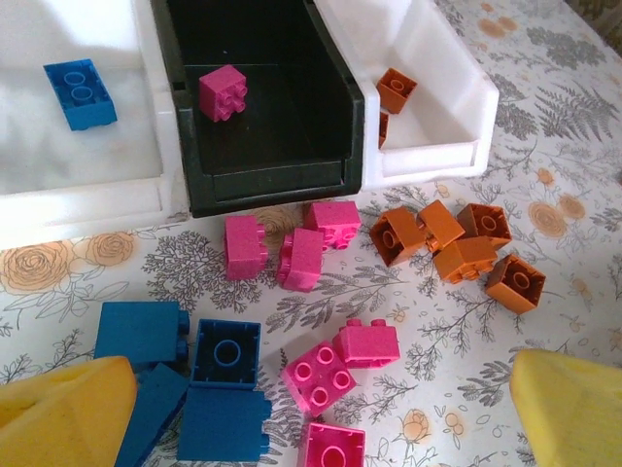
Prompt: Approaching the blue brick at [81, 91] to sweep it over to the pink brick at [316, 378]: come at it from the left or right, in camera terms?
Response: left

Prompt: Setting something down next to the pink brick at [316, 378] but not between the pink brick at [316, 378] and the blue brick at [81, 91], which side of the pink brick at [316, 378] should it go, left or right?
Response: right

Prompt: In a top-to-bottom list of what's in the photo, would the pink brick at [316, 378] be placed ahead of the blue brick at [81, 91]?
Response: no

